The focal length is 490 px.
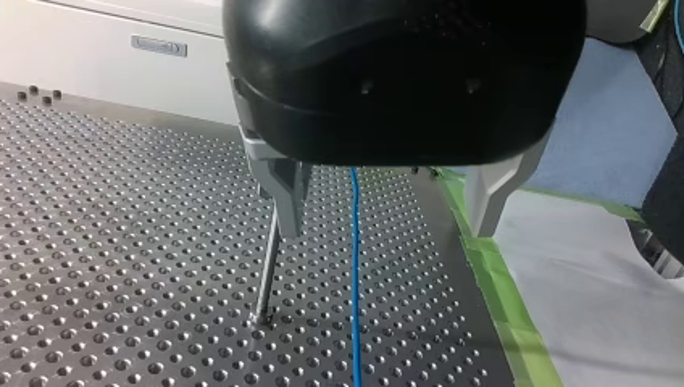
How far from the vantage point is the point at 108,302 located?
0.350 metres

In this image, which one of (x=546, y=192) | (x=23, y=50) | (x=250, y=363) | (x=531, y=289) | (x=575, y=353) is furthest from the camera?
(x=23, y=50)

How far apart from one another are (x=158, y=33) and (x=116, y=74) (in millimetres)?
138

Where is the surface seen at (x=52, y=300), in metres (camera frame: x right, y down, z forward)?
(-0.203, 0.063, 0.339)

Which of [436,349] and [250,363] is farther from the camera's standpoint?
[436,349]

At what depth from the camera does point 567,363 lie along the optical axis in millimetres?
407

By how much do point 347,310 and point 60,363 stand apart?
7.95 inches

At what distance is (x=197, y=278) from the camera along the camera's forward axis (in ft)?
1.293

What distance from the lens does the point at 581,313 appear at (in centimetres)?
48.8

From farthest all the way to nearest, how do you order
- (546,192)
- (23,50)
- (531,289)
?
(23,50) > (546,192) > (531,289)

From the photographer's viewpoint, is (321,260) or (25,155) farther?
(25,155)

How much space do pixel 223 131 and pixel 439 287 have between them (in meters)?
0.384

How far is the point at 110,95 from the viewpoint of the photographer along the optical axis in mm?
1117

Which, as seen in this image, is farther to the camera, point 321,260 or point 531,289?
point 531,289

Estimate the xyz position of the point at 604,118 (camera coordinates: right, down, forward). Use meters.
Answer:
(0.507, -0.179, 0.974)

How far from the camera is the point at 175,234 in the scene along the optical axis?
440mm

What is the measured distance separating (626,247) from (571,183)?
0.220 metres

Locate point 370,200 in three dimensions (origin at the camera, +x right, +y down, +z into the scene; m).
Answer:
(0.027, -0.010, 0.589)

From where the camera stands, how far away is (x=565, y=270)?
0.560 meters

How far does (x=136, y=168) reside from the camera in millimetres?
531

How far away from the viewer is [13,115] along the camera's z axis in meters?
0.578

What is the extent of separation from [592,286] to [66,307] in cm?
51.1
